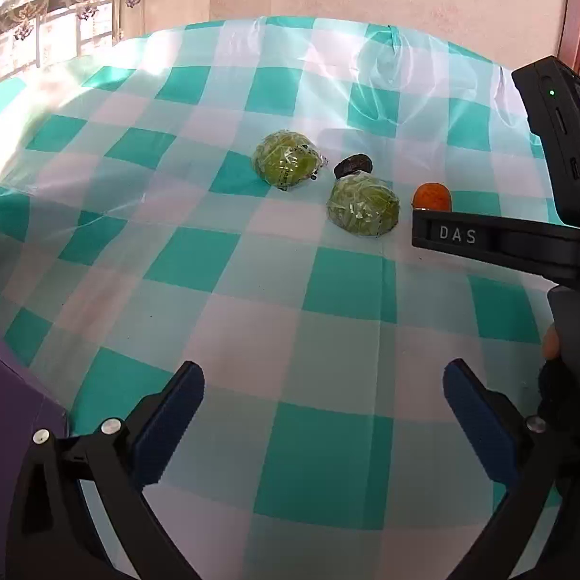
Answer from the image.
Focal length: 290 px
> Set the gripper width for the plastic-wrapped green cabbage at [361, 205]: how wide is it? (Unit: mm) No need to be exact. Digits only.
58
